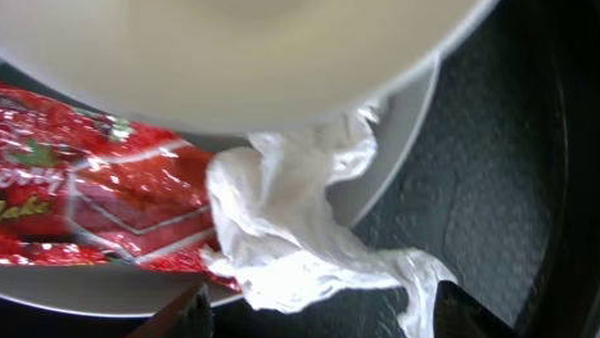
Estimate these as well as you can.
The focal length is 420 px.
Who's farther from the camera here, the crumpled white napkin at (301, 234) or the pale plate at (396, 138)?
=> Given the crumpled white napkin at (301, 234) and the pale plate at (396, 138), the farther one from the lens is the pale plate.
